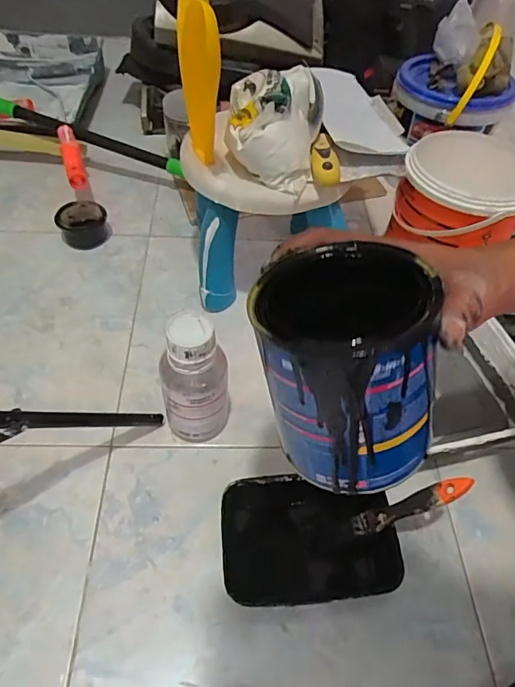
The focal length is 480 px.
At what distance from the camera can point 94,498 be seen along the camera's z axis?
53.2 centimetres

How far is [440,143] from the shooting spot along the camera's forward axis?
68.5 cm

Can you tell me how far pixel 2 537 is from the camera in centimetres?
50.1

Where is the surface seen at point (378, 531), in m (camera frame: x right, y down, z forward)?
(0.121, 0.188, 0.480)

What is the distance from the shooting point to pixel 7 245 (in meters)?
0.786

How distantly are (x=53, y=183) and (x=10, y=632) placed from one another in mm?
729

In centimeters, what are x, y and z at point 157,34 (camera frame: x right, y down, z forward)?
(-19.1, -59.2, 91.9)

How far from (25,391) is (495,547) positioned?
589 mm

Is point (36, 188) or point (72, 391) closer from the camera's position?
point (72, 391)

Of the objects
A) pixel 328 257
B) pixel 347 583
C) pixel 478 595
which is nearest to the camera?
pixel 328 257

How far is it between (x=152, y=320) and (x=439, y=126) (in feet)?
1.872

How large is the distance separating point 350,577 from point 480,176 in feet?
1.719

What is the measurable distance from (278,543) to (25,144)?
855 mm

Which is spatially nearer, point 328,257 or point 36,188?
point 328,257

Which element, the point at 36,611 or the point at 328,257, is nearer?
the point at 328,257

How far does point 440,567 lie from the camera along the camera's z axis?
510 millimetres

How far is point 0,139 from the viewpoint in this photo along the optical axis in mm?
891

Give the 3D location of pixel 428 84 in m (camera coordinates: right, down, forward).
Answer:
(0.291, -0.442, 0.816)

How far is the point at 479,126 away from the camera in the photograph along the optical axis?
2.592 feet

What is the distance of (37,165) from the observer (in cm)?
91.9

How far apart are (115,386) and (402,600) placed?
16.32 inches

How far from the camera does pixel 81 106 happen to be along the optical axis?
1072 mm

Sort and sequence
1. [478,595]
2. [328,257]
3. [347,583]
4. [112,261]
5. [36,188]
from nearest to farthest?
[328,257]
[347,583]
[478,595]
[112,261]
[36,188]
